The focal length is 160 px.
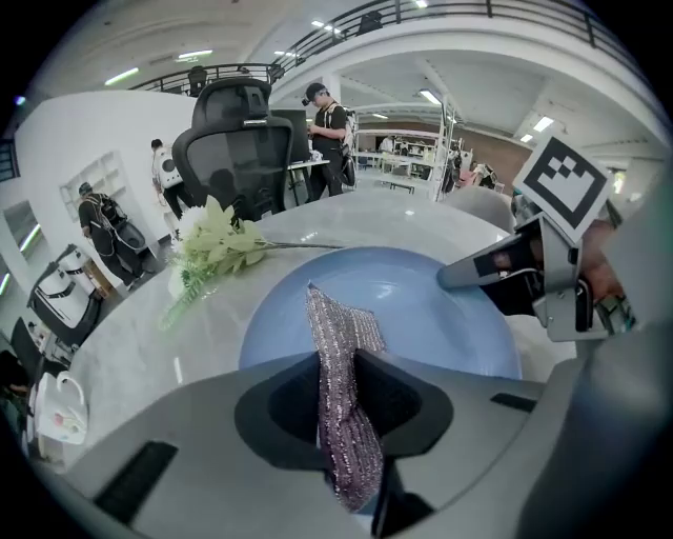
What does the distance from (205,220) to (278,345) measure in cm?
23.1

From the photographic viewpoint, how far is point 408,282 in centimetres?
19.1

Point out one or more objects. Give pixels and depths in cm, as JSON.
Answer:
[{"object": "glittery purple-grey scrubber", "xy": [342, 347], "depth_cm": 8.9}, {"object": "plate", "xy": [421, 295], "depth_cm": 17.8}]

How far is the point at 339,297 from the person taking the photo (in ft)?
0.605

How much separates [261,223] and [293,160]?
3.998 ft

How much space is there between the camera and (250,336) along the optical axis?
0.424 feet

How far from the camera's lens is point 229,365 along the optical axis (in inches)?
5.09

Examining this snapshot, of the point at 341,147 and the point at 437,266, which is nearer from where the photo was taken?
the point at 437,266

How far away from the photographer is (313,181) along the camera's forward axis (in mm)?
1661

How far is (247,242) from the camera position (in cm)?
22.4

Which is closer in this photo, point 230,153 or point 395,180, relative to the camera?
point 230,153

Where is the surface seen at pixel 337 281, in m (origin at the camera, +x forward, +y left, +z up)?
(0.198, 0.003, -0.012)

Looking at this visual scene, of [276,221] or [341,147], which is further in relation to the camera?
[341,147]

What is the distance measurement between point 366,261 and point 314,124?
1.808 m

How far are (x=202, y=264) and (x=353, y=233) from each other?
269mm

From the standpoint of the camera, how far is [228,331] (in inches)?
6.23

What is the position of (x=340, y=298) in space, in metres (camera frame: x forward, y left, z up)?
(0.183, -0.001, -0.031)

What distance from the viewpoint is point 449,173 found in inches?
132.89
